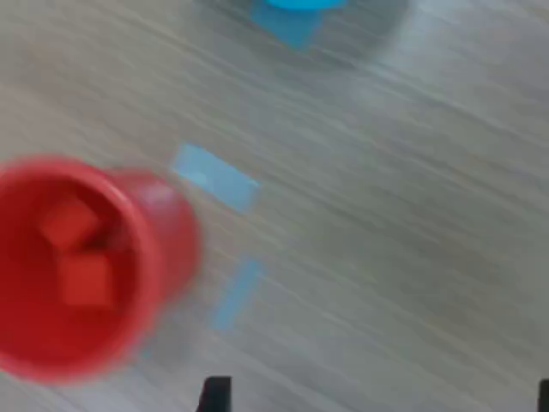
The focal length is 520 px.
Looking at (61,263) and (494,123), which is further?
(61,263)

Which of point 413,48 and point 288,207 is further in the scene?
point 288,207

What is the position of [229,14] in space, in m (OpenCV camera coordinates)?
(-0.021, -0.092, 0.251)

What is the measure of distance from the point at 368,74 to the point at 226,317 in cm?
14.1

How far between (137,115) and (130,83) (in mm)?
16

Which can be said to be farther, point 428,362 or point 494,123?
point 428,362

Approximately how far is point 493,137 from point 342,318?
0.363ft

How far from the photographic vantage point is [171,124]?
0.869ft

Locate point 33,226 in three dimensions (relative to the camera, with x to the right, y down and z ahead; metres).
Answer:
(-0.111, 0.009, 0.245)

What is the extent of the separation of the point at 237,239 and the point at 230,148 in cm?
4.6

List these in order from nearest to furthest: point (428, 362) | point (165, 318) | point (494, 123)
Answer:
1. point (494, 123)
2. point (428, 362)
3. point (165, 318)

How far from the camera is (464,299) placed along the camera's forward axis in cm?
25.0

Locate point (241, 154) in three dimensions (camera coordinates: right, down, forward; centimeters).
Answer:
(-1.6, -2.6, 26.0)

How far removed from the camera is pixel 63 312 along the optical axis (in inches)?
10.33

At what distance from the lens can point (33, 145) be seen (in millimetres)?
281

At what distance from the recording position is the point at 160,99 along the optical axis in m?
0.264

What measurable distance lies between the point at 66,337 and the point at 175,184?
8.9cm

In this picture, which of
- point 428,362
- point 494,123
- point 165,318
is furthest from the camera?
point 165,318

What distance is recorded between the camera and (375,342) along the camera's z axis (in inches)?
10.29

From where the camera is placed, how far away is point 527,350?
0.815ft

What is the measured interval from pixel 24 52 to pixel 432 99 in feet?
0.677

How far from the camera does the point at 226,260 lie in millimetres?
270

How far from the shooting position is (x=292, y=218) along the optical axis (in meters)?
0.260
